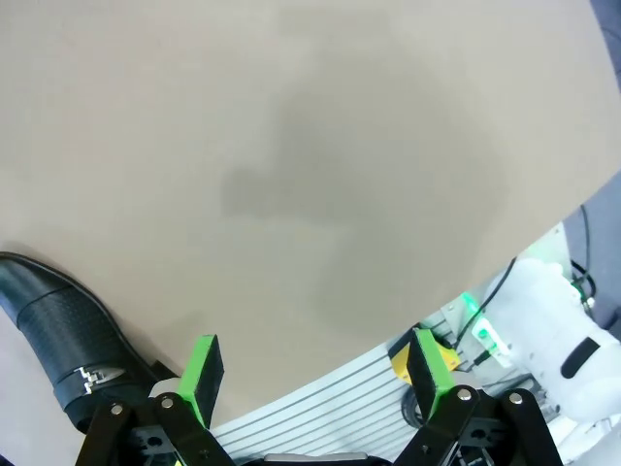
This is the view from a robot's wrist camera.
How far is the spot at pixel (147, 451) from the spot at pixel (485, 286) (meters)? Return JSON.
Answer: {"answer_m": 0.503}
Quick one: depth of the spot at pixel (52, 114) (meters)? Return JSON.
Answer: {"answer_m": 0.221}
The spot at pixel (95, 51): more than 0.36 m from the lens or not? Return JSON.
Answer: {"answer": false}
What's the as-the-crow-flies distance from the spot at pixel (436, 301) to the spot at pixel (233, 449) (meters)? Return JSON.
Answer: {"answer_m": 0.547}
Please determine whether the spot at pixel (145, 201) is closer to the camera than the spot at pixel (436, 301). Return JSON.
Answer: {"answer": true}
In this image, is the spot at pixel (485, 286) over 0.25 m away from the camera? Return JSON.
Answer: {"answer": true}
What's the length of the vector from the spot at pixel (52, 114) to the spot at pixel (145, 201) (meters)? Return JSON.
Answer: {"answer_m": 0.114}
